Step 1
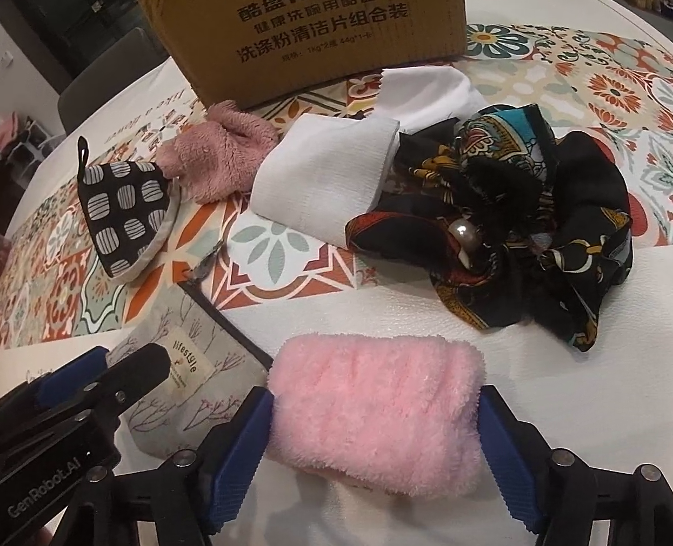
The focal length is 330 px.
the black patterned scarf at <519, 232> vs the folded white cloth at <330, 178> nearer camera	the black patterned scarf
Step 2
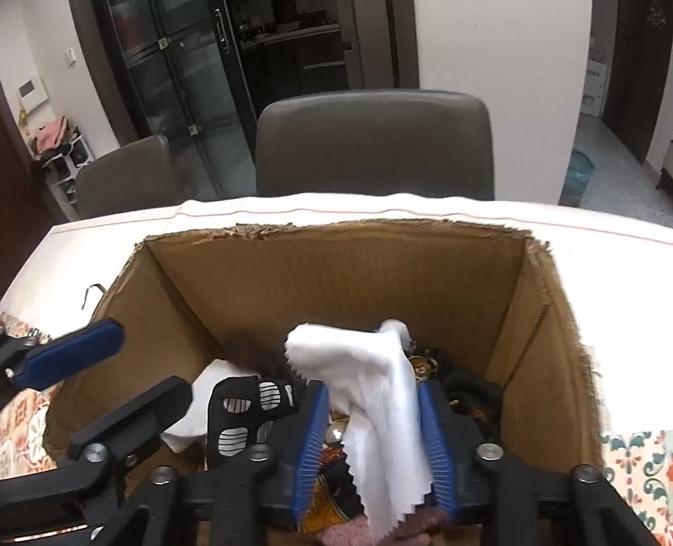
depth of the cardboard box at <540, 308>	12 centimeters
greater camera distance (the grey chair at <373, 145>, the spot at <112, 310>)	the grey chair at <373, 145>
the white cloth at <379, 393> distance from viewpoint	12 centimeters
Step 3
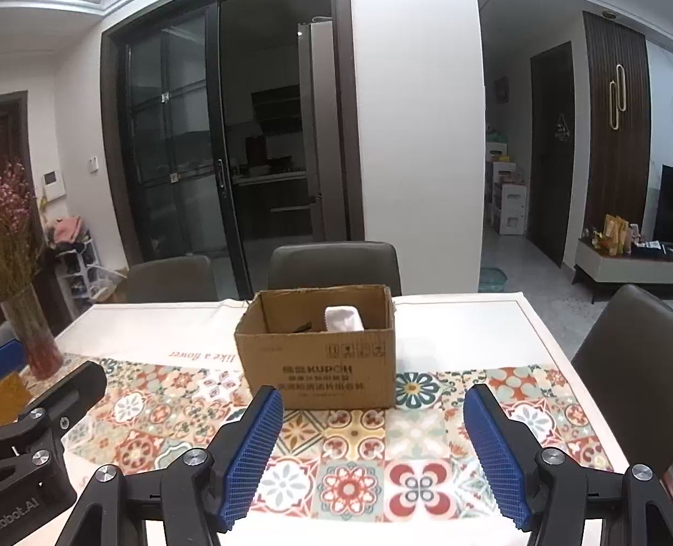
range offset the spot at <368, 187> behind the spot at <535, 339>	95 centimeters
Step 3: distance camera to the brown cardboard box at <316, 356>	45 centimeters
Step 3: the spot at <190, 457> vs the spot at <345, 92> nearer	the spot at <190, 457>
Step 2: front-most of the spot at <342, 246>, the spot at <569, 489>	the spot at <569, 489>
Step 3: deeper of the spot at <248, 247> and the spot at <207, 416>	the spot at <248, 247>
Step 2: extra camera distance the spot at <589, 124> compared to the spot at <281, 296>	193 centimeters
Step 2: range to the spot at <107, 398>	15 centimeters
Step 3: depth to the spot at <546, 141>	269 centimeters
